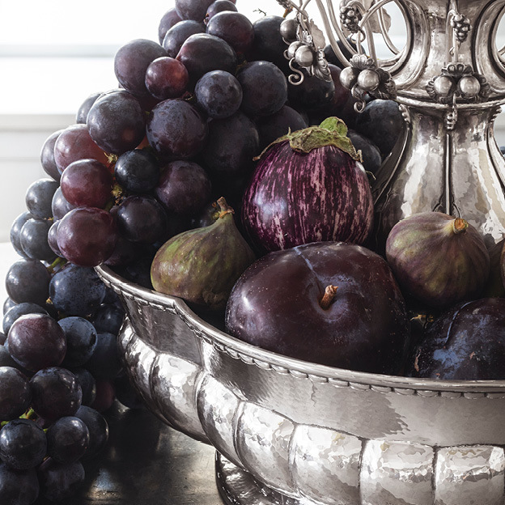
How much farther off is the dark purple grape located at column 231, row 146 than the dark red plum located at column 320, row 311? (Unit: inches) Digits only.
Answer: 2.7
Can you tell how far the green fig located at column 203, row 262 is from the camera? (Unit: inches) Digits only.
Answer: 16.4
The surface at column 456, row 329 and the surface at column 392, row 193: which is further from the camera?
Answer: surface at column 392, row 193
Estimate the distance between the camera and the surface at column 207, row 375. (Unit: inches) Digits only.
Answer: 16.6
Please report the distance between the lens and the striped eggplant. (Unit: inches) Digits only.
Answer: 16.6
